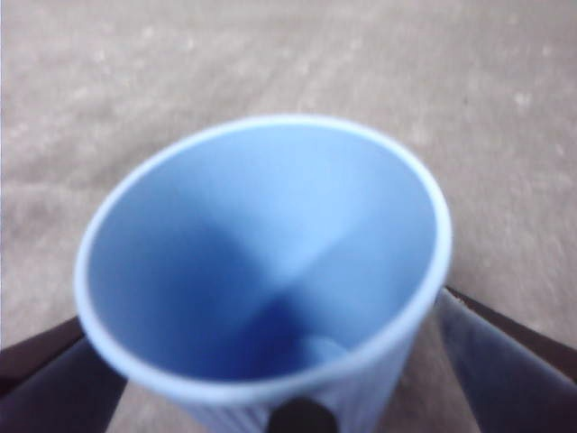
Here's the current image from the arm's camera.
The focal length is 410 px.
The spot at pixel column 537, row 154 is 0.0 inches above the floor.
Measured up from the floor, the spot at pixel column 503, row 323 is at 3.6 inches.
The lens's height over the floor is 6.8 inches.
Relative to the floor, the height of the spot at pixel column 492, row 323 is 3.6 inches.
